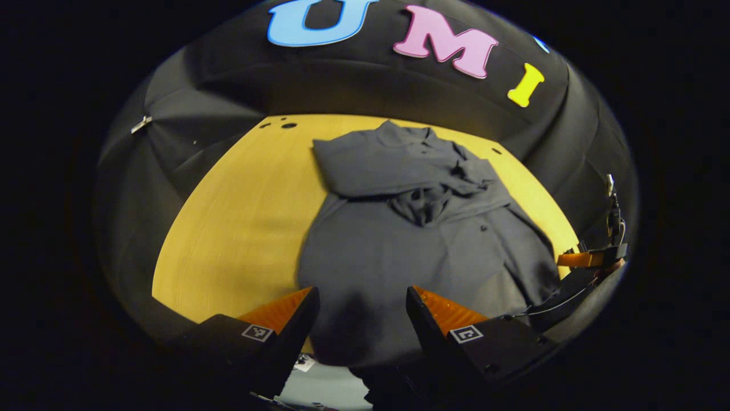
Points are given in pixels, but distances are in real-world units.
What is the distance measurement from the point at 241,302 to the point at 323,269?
0.124 m

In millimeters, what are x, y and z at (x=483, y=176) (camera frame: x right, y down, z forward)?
(278, -90, 352)

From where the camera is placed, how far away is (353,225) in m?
0.265

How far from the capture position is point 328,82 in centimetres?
47.4

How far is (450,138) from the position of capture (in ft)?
1.936

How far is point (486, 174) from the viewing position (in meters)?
0.366

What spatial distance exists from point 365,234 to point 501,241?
0.803 feet

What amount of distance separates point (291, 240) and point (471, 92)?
0.779 m

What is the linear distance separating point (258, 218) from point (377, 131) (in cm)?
43.3

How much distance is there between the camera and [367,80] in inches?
18.68

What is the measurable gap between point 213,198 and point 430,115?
0.772m

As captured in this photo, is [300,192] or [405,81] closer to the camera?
[300,192]

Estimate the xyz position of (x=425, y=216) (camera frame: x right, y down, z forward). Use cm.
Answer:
(9.6, 1.1, 27.0)

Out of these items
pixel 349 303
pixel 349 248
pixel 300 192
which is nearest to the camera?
pixel 349 303

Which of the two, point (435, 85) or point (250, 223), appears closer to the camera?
point (250, 223)

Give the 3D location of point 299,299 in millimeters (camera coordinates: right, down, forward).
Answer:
(-46, 73, 111)

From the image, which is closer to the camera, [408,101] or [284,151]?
[284,151]

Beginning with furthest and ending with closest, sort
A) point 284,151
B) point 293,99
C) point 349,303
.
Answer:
point 293,99 → point 284,151 → point 349,303

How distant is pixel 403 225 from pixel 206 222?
342 mm

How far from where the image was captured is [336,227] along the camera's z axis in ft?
0.847

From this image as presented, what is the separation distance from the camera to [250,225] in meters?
0.248

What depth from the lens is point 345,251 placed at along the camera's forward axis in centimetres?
23.3

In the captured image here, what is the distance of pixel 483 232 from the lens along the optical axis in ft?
0.884
